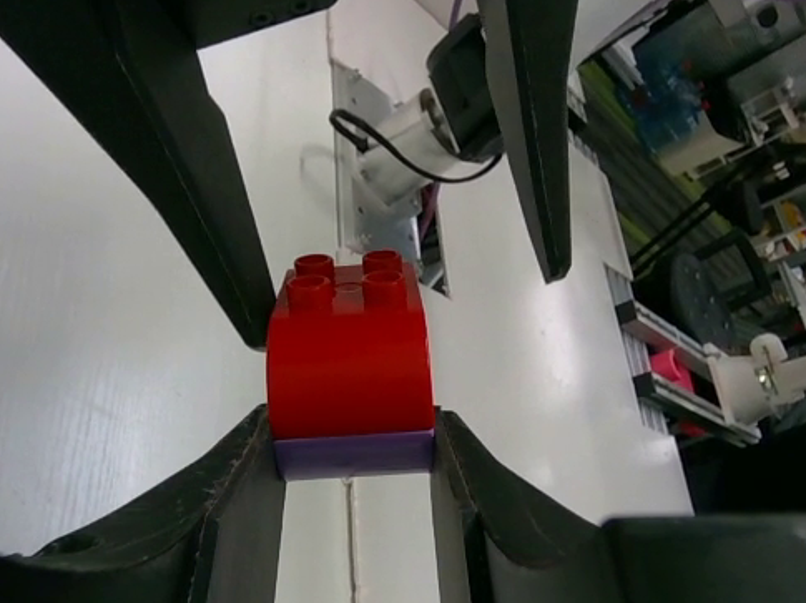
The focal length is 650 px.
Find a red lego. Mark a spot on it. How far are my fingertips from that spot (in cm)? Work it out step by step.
Where the fingertips would meet: pixel (359, 425), depth: about 14.9 cm
Red lego: pixel (346, 334), depth: about 12.9 cm
Forward = object depth - fingertip depth = 12.9 - 14.9 = -2.0 cm
Right of the fingertips: about -0.2 cm
Down from the fingertips: about -2.0 cm
Distance = sqrt(forward^2 + right^2 + down^2) = sqrt((-2.0)^2 + (-0.2)^2 + (-2.0)^2) = 2.8 cm
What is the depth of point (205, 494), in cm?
9.4
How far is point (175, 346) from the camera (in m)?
0.368
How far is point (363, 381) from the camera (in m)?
0.126
